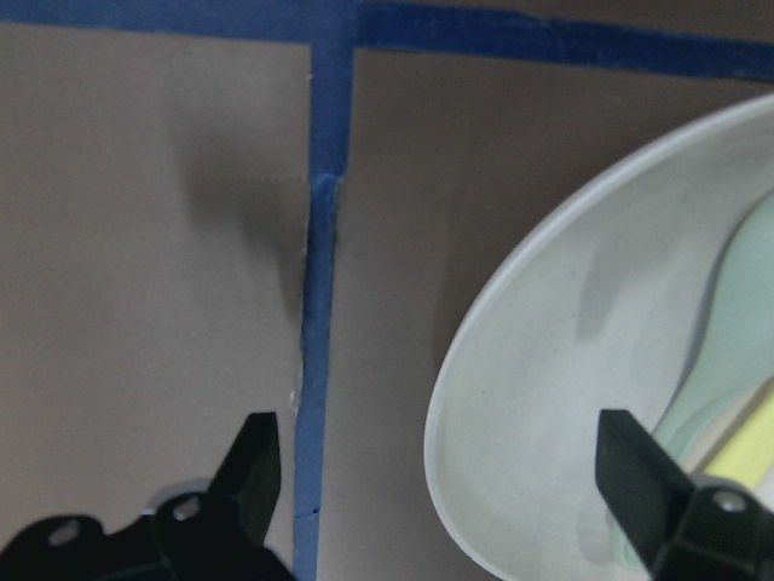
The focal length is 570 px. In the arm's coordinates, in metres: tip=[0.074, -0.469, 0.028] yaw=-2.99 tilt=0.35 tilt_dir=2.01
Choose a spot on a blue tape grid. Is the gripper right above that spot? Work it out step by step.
Blue tape grid: pixel (336, 27)
Going straight down, the gripper lands at: (430, 390)
Offset right in the image ≈ -0.021 m
Offset up in the image ≈ 0.100 m
Image right, in the arm's axes = (cos(yaw), sin(yaw)) = (cos(-2.99), sin(-2.99)) = (-0.989, -0.151)
Image up, in the arm's axes = (-sin(yaw), cos(yaw)) = (0.151, -0.989)
Move = offset right × image right + offset up × image up = -0.021 × (-0.989, -0.151) + 0.100 × (0.151, -0.989) = (0.036, -0.096) m
Goal = tip + move = (0.074, -0.469) + (0.036, -0.096) = (0.110, -0.565) m
Length of the move = √(0.036² + (-0.096)²) = 0.103 m
Lined up (within 0.02 m)? 0.103 ≥ 0.02, so no
